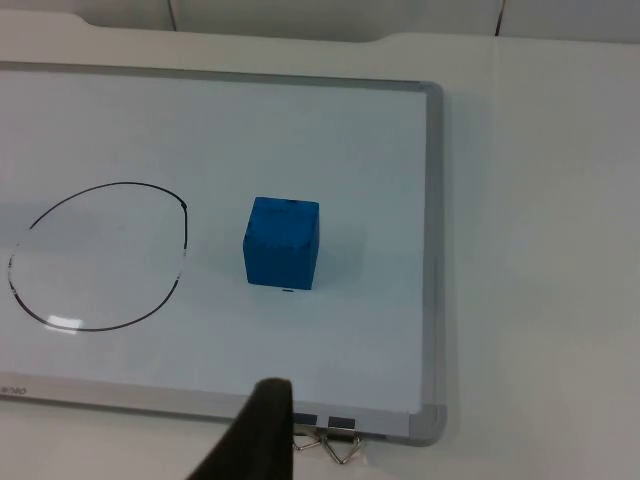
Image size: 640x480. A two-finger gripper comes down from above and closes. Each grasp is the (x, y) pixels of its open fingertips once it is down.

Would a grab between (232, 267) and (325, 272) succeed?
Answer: Yes

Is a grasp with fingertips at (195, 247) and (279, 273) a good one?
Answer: No

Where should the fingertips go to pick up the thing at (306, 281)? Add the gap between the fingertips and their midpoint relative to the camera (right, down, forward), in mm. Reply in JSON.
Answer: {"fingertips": [[239, 242], [329, 253]], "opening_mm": 73, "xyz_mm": [-27, -7, 478]}

